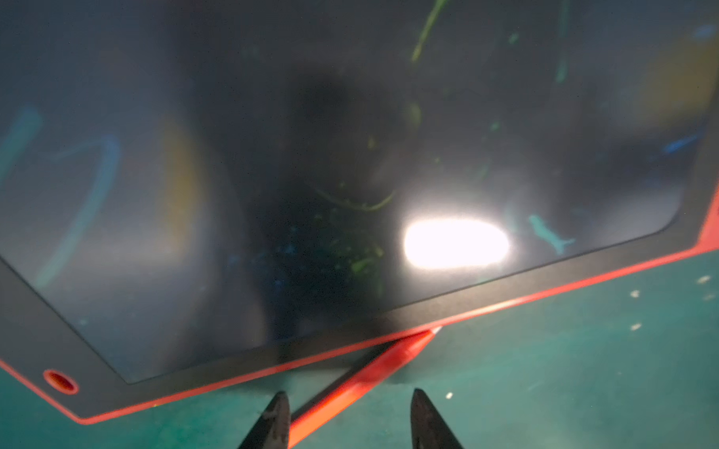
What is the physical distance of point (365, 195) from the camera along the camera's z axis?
2.71 inches

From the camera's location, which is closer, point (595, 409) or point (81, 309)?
point (81, 309)

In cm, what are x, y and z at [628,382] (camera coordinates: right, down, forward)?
(11.4, 6.3, 11.3)

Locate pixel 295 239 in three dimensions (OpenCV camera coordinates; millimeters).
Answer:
(-18, 4, 72)

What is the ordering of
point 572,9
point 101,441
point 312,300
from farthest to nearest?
point 101,441 → point 312,300 → point 572,9

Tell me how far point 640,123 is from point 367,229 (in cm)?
7.0

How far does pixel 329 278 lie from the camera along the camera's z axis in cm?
7.8

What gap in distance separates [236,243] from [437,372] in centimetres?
8.5

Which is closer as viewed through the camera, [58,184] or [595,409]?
[58,184]

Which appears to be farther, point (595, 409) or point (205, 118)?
point (595, 409)

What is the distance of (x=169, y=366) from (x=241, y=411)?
3.4 cm

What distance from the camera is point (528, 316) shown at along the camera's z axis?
9.2 centimetres

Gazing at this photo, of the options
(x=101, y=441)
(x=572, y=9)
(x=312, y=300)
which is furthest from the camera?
(x=101, y=441)

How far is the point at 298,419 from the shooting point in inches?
4.04

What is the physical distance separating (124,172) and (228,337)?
5.3 centimetres

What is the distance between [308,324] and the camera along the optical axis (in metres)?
0.084

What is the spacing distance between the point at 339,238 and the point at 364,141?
2.5 cm

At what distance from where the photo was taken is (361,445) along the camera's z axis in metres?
0.117

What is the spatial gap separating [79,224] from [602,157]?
0.133 metres

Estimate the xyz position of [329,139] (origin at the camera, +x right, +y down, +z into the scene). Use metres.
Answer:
(-0.007, -0.018, 0.062)

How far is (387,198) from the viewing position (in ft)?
0.230

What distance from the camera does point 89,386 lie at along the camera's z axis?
86mm

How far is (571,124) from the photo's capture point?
6.7 centimetres
